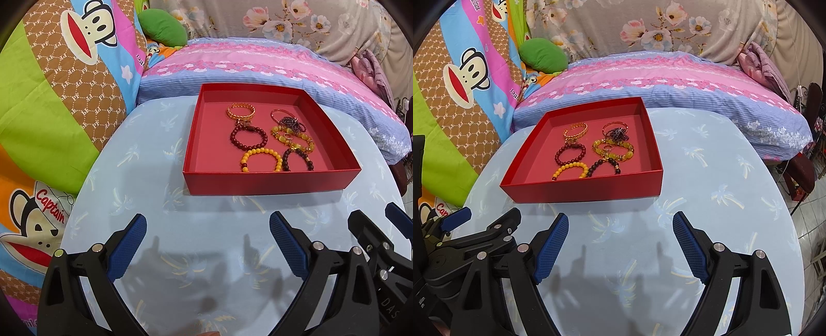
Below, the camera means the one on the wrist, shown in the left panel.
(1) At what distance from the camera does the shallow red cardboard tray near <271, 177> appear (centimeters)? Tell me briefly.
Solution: Looking through the camera, the shallow red cardboard tray near <271, 177> is about 16.0 cm away.
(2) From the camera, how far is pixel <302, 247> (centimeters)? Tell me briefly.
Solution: Pixel <302, 247> has a depth from the camera of 6.1 cm.
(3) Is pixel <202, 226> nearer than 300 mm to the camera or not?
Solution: Yes.
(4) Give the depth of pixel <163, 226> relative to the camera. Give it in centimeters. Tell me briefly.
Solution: Pixel <163, 226> is at a depth of 17.8 cm.
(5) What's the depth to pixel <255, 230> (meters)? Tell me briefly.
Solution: Seen from the camera, pixel <255, 230> lies at a depth of 0.167 m.
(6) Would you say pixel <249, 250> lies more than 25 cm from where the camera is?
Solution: No.
